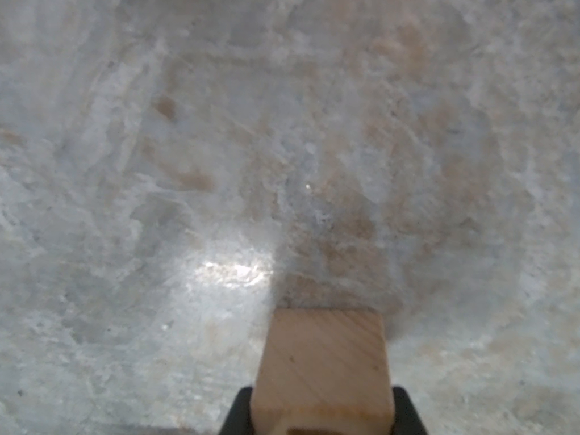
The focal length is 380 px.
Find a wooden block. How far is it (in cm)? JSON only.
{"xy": [322, 392], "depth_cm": 8.3}
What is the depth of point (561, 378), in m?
0.11
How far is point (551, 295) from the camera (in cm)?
10.2
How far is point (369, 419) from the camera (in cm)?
7.9
